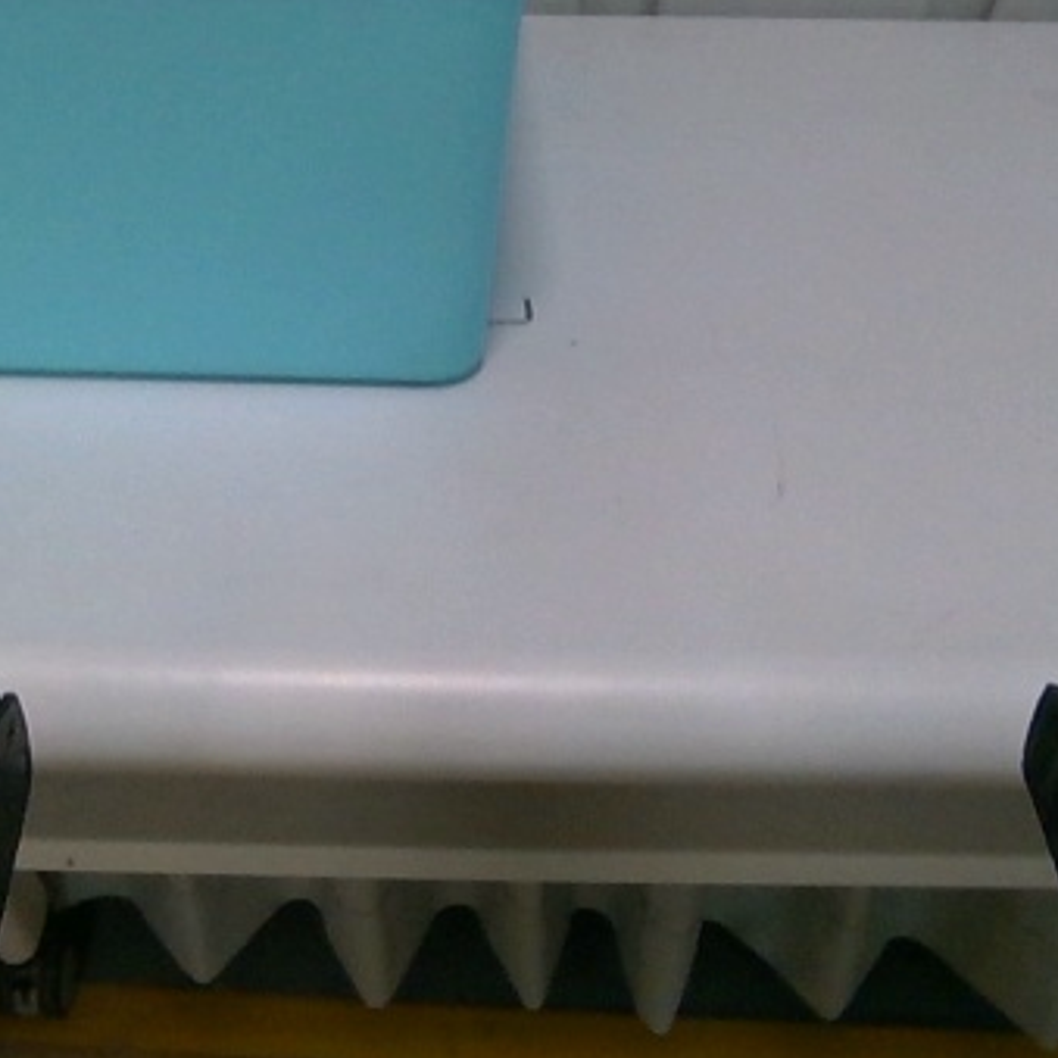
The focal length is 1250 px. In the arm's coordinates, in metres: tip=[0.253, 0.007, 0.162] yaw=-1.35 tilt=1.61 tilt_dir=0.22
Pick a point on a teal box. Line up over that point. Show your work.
Teal box: at (23, 113)
Where the gripper would land: below the image
Offset right in the image: about -0.089 m
Offset up in the image: about 0.191 m
Image right, in the arm's axes = (cos(yaw), sin(yaw)) = (cos(-1.35), sin(-1.35)) = (0.219, -0.976)
Image up, in the arm's axes = (-sin(yaw), cos(yaw)) = (0.976, 0.219)
Move = offset right * image right + offset up * image up = -0.089 * (0.219, -0.976) + 0.191 * (0.976, 0.219) = (0.167, 0.129) m
Goal = tip + move = (0.253, 0.007) + (0.167, 0.129) = (0.420, 0.136) m
Length of the move = sqrt(0.167^2 + 0.129^2) = 0.211 m
Already lined up (within 0.02 m)? 0.211 >= 0.02, so no
